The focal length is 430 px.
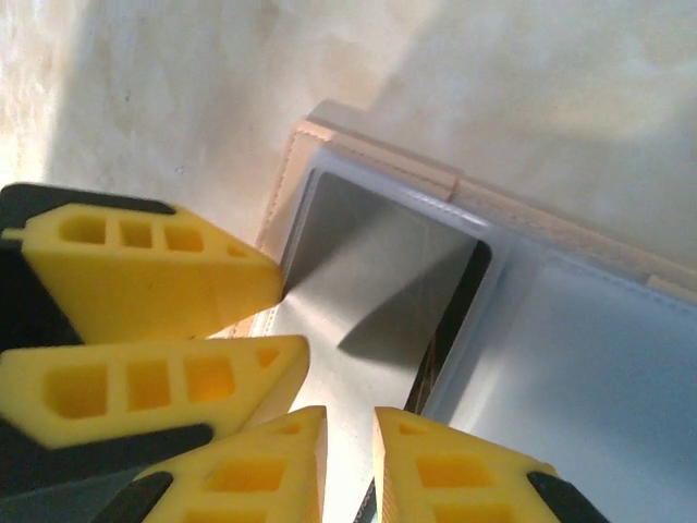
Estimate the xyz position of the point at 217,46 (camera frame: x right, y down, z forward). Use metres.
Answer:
(-0.048, -0.081, 0.157)

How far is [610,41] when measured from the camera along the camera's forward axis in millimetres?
82

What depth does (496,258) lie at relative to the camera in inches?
3.87

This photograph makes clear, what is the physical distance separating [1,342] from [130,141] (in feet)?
0.42

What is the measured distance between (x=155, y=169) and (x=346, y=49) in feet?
0.37

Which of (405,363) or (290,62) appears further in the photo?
(290,62)

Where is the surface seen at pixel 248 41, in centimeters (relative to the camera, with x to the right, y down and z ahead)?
(-3.4, -7.7, 14.6)

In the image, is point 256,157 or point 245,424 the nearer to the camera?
point 245,424

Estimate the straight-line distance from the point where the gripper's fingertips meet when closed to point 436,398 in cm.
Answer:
2.7

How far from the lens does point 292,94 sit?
13.5 centimetres

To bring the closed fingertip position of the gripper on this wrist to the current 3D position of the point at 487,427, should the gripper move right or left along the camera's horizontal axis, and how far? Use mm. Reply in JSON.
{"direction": "right", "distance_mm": 32}

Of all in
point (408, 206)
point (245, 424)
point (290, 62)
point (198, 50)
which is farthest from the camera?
point (198, 50)

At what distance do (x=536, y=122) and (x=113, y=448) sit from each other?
10.2cm

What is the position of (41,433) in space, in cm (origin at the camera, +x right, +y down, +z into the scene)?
(-5.0, 2.7, 6.9)

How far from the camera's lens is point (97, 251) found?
10.0cm

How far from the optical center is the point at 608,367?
8.4cm

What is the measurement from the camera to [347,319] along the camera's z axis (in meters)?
0.12

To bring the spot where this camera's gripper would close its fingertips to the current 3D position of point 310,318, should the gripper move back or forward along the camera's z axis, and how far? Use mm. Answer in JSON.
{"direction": "forward", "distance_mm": 40}

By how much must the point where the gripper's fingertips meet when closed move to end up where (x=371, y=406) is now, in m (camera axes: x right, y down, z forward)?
(0.006, 0.004, 0.027)

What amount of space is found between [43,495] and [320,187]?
9.6cm

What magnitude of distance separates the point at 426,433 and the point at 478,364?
31 mm

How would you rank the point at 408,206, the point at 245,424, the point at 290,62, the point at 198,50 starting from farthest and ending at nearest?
the point at 198,50 > the point at 290,62 > the point at 408,206 > the point at 245,424

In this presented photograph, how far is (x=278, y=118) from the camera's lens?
14.0cm

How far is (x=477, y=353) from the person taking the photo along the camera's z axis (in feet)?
0.33

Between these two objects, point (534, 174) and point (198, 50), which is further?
point (198, 50)

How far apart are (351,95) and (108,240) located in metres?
0.07

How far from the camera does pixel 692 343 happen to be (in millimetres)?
76
